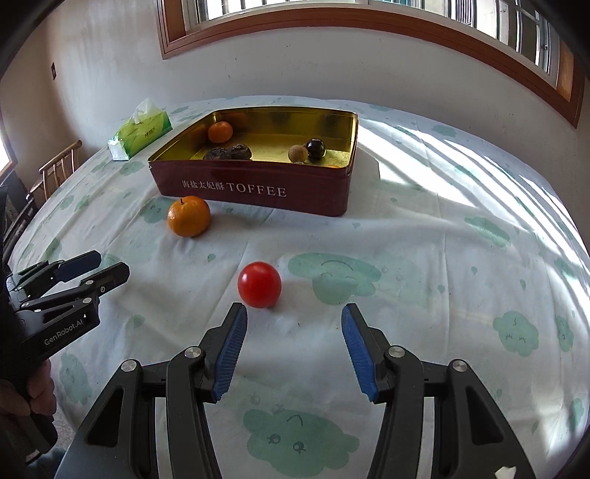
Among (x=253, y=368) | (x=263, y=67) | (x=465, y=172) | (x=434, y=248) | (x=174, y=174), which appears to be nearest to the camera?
(x=253, y=368)

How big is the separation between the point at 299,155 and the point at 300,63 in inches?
20.18

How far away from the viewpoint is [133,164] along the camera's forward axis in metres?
0.332

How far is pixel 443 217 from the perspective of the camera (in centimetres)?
20.4

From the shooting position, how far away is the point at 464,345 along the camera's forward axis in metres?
0.123

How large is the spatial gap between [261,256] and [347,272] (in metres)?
0.070

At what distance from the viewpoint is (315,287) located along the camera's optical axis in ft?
0.539

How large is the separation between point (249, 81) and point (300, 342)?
0.801m

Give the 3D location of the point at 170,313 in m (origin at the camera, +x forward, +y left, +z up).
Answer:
(0.153, 0.096, -0.048)

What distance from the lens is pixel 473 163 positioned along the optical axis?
0.948ft

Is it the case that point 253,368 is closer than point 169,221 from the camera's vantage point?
Yes

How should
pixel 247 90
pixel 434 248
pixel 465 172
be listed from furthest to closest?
1. pixel 247 90
2. pixel 465 172
3. pixel 434 248

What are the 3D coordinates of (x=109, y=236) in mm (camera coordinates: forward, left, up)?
(213, 229, 18)

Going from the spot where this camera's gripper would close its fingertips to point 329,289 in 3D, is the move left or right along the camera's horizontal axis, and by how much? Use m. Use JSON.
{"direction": "right", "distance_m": 0.025}

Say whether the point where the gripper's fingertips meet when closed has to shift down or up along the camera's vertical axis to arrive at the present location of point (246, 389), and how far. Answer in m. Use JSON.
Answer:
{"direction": "down", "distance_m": 0.050}

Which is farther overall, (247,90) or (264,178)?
(247,90)

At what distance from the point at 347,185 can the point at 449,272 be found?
0.391 feet

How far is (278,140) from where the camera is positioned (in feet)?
1.047

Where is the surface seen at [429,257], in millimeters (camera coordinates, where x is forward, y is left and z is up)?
(175, -119, -6)

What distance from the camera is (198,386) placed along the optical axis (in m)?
0.061

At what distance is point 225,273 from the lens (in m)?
0.175

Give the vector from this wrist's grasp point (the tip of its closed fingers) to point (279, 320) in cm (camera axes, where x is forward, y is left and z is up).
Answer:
(2.0, 1.1, -1.1)

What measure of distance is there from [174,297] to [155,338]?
3.7cm

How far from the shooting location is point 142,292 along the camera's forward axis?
0.541 feet

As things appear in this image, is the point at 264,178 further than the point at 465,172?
No

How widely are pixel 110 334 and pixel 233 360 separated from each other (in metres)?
0.143

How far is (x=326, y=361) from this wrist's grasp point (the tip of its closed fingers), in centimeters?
3.9
